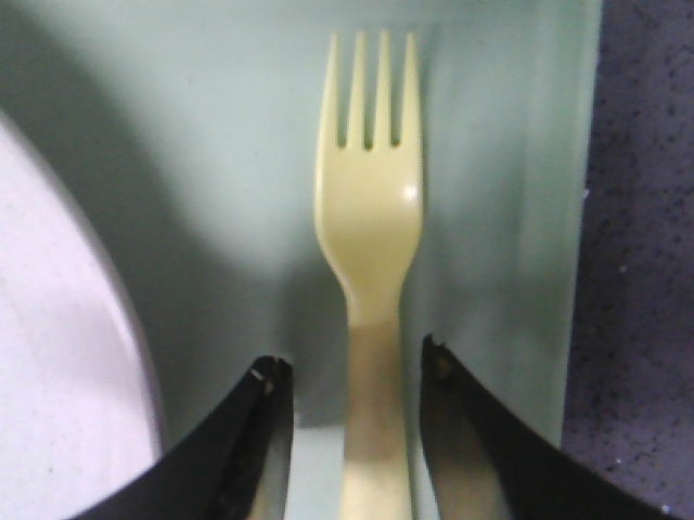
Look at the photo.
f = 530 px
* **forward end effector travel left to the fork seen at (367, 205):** 1.7 centimetres
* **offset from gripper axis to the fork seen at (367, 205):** 0.2 centimetres to the right / 3.8 centimetres up
